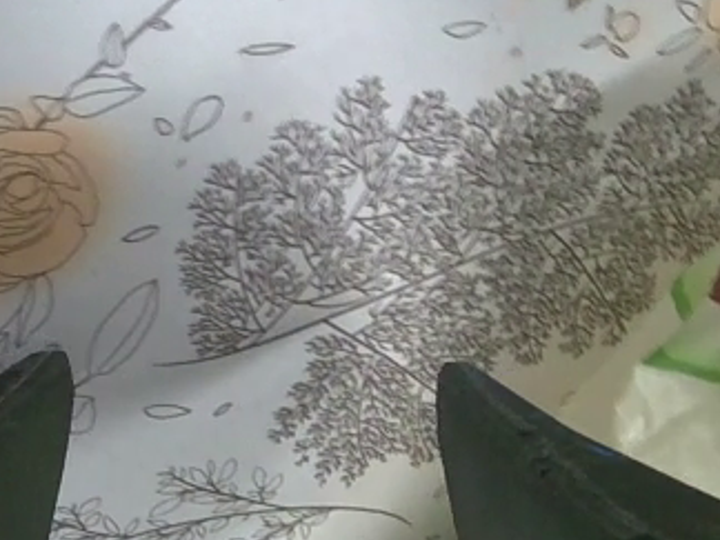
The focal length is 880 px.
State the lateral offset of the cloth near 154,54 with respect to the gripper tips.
Left 1.5 centimetres
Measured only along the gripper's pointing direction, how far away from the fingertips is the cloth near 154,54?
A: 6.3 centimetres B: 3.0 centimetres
B
